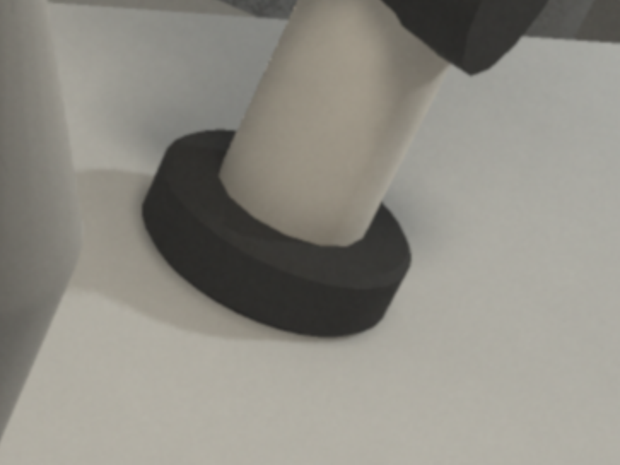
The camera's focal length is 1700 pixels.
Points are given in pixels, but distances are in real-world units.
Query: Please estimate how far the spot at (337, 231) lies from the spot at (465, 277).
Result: roughly 14.0 centimeters
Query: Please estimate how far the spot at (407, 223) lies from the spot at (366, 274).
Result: roughly 15.7 centimeters
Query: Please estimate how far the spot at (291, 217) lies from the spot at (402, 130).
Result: roughly 6.3 centimeters
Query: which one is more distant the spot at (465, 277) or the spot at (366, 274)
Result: the spot at (465, 277)
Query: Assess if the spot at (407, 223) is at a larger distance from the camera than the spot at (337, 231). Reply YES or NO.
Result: YES
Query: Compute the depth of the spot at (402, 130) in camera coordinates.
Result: roughly 75.4 centimeters
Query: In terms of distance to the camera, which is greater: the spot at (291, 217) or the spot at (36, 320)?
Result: the spot at (291, 217)
